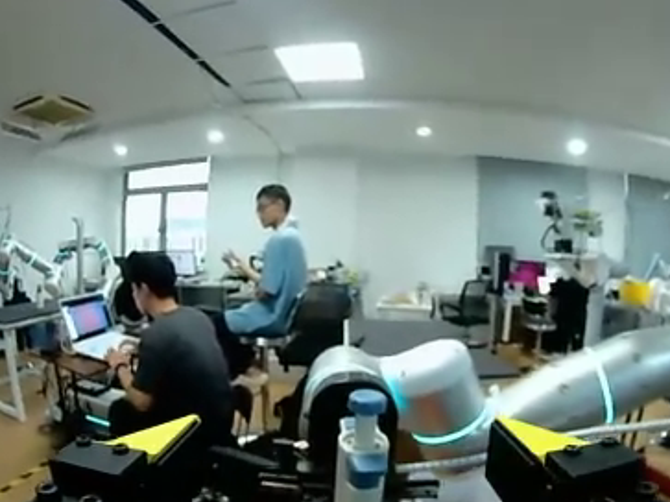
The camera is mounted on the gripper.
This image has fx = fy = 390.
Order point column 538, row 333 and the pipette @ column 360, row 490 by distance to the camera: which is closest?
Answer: pipette @ column 360, row 490
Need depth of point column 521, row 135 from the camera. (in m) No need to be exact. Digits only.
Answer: 3.9
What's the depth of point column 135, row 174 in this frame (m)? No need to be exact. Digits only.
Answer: 5.4
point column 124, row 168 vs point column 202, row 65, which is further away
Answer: point column 124, row 168
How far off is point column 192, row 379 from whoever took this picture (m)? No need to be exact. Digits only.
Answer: 1.4
